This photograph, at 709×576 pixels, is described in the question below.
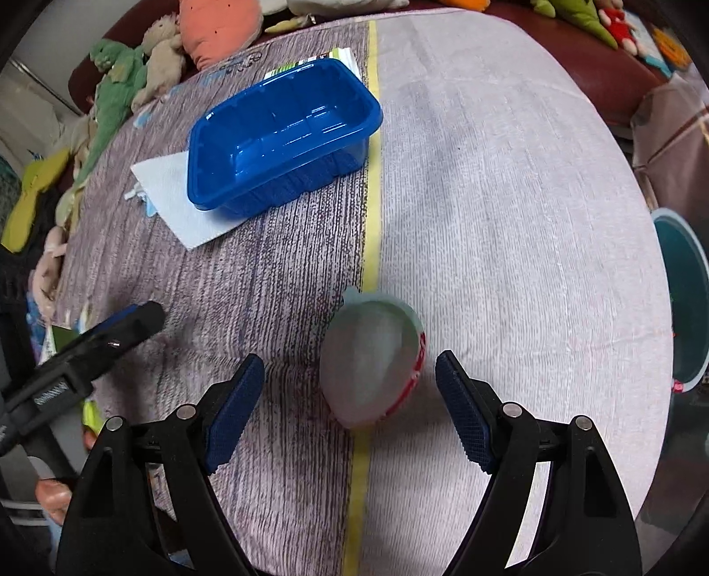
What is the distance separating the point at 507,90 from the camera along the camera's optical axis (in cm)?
18.4

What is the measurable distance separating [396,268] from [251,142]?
0.19m

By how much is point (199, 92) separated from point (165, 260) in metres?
0.33

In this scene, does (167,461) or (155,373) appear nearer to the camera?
(167,461)

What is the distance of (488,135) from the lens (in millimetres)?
175

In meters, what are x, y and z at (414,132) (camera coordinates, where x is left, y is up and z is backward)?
(-0.049, 0.126, -0.193)

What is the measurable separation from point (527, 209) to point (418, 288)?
0.10m

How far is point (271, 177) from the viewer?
15.2 centimetres

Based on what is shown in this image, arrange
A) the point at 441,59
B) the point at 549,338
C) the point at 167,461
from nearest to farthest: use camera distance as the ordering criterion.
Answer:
1. the point at 167,461
2. the point at 549,338
3. the point at 441,59

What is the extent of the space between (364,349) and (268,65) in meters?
0.41

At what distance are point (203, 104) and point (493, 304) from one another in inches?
18.12

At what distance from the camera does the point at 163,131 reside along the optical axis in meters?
0.32

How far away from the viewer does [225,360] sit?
173mm

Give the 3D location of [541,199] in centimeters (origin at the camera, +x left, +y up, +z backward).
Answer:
(-13.4, 6.3, -15.4)

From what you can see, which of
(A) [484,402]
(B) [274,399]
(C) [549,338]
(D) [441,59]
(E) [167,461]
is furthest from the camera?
(D) [441,59]

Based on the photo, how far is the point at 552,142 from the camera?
16.1 cm

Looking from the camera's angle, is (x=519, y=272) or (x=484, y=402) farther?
(x=519, y=272)

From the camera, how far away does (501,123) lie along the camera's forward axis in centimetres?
17.5

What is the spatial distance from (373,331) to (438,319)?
0.04 m

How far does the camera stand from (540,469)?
0.11m

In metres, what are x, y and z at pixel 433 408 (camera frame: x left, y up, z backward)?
(-0.044, -0.067, -0.139)

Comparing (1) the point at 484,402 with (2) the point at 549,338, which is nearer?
(1) the point at 484,402

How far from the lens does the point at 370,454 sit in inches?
5.51
